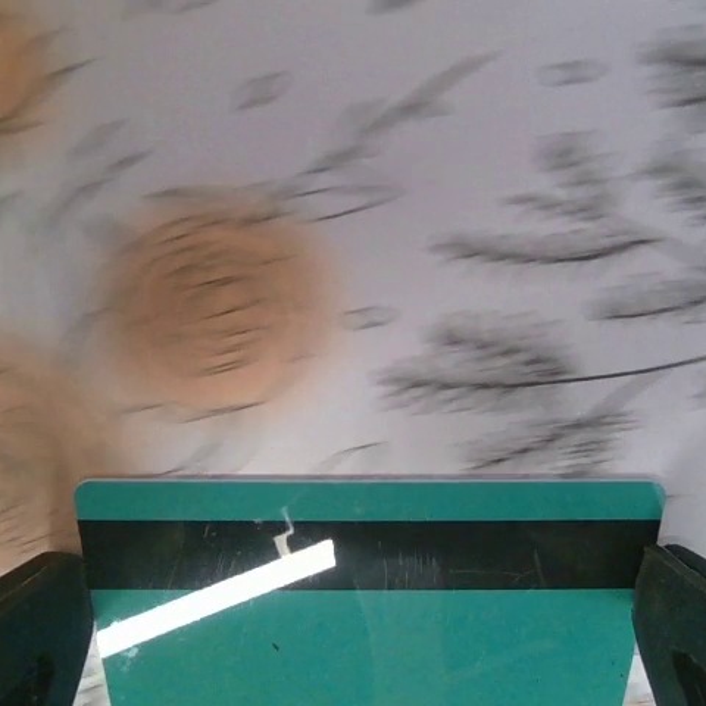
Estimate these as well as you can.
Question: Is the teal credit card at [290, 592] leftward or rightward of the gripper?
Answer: Left, I think.

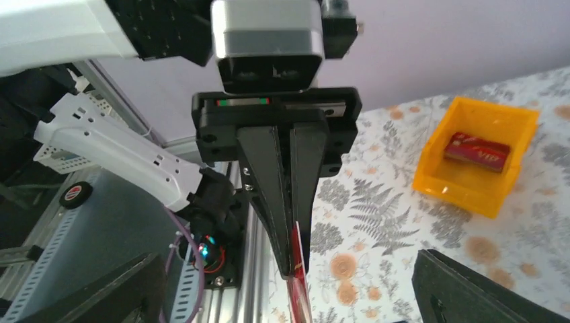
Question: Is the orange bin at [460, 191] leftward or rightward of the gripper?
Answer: Right, I think.

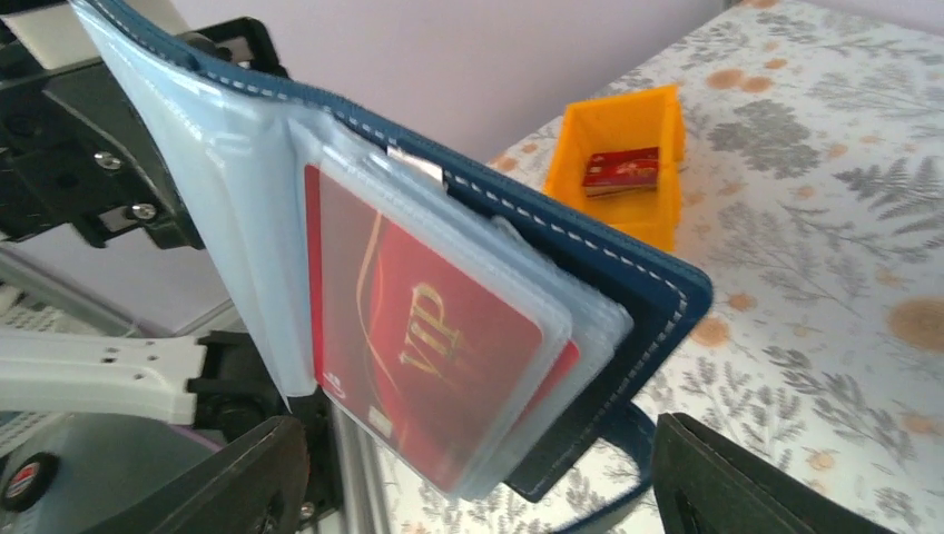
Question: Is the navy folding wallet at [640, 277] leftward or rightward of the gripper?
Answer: Right, I think.

